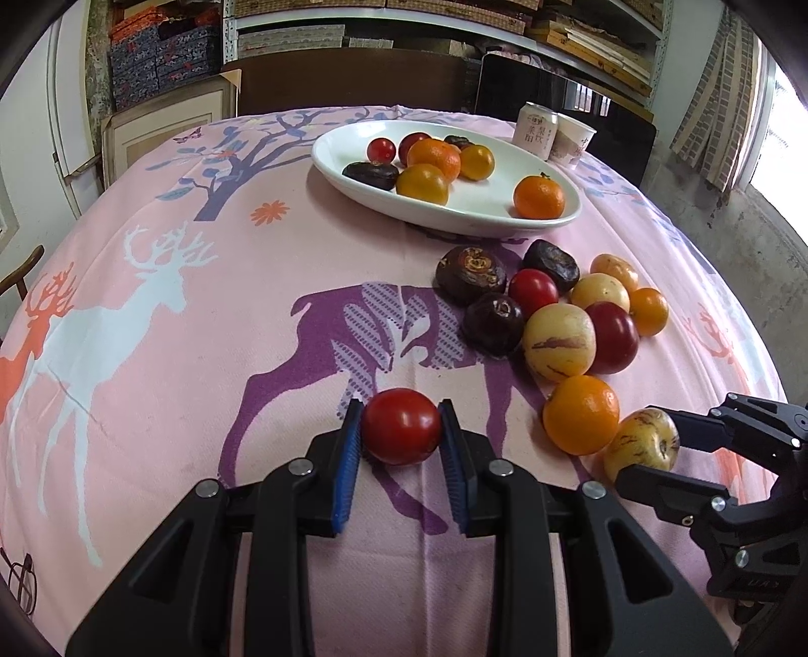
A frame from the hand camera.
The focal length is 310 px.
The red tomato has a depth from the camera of 10.1 cm.
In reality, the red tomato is 2.8 cm wide.
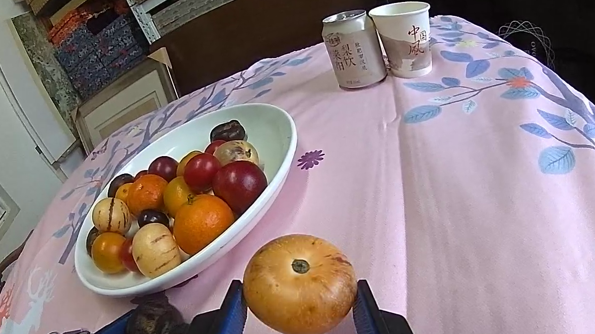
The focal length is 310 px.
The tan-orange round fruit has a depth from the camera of 10.9 cm.
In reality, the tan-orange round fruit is 4.4 cm wide.
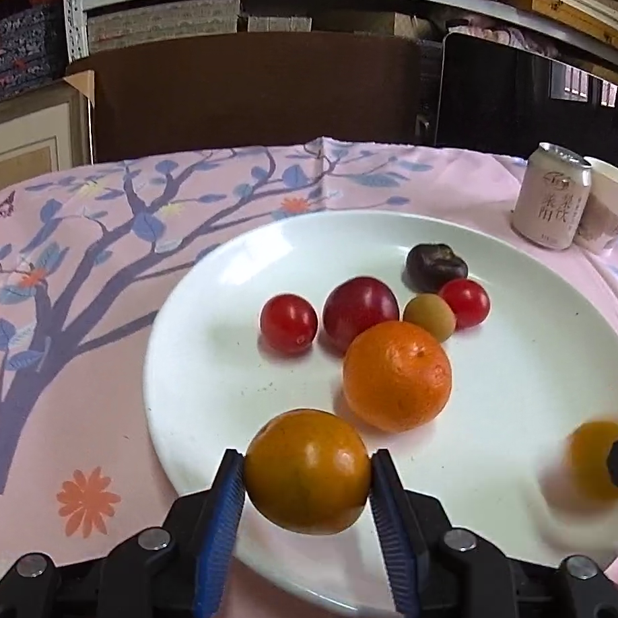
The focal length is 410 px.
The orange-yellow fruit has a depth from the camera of 10.1 cm.
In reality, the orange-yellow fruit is 3.4 cm wide.
